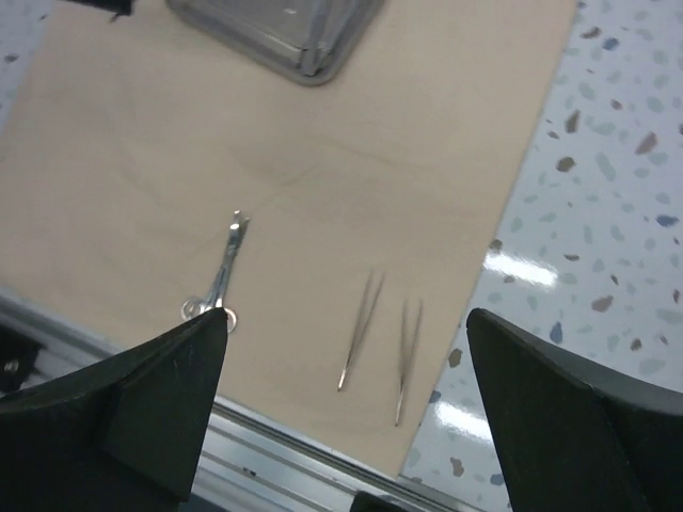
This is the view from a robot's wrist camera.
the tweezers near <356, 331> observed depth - 44.2cm
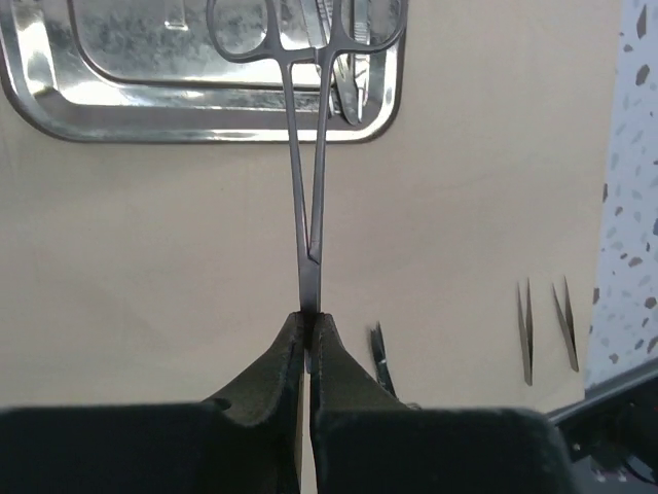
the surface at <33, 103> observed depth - 23.2cm
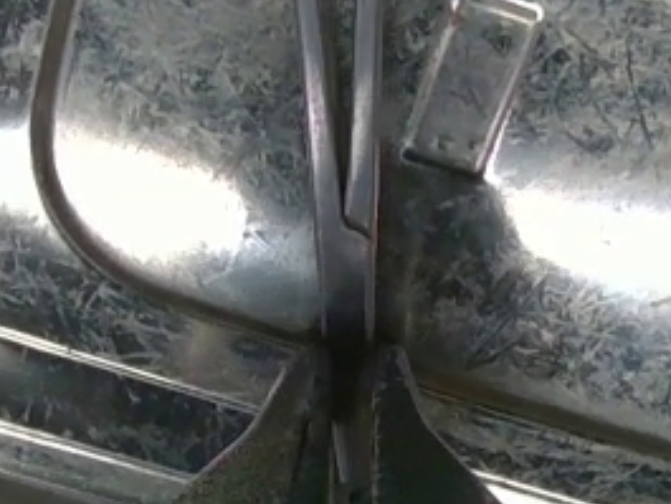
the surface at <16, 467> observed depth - 15.9cm
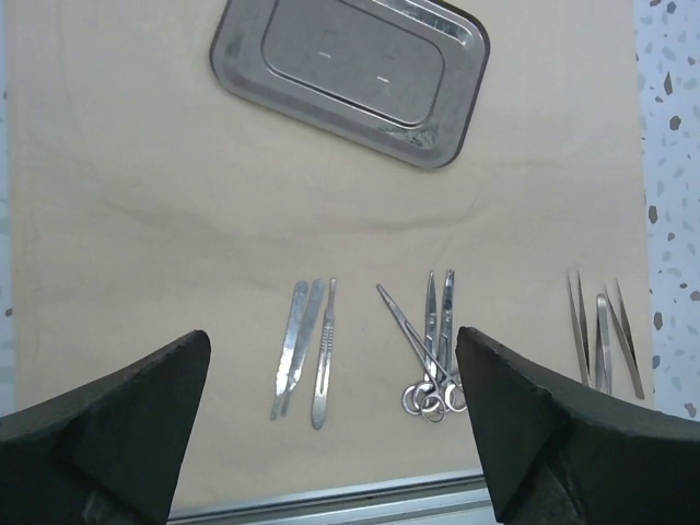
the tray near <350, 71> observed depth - 39.7cm
